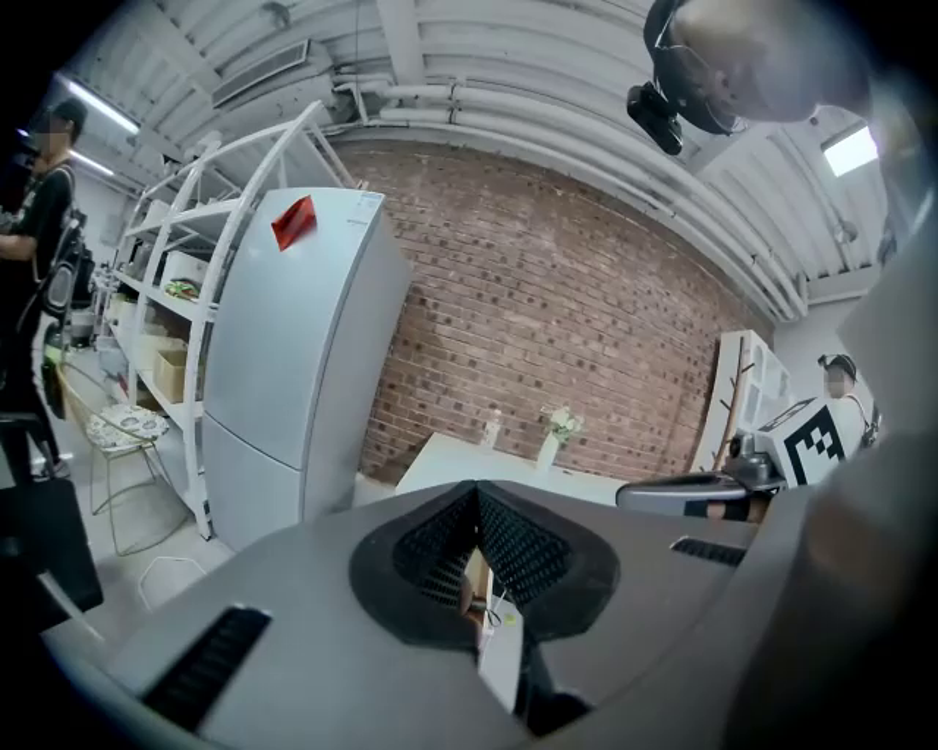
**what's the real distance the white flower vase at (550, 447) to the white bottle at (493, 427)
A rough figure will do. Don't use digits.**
eleven inches

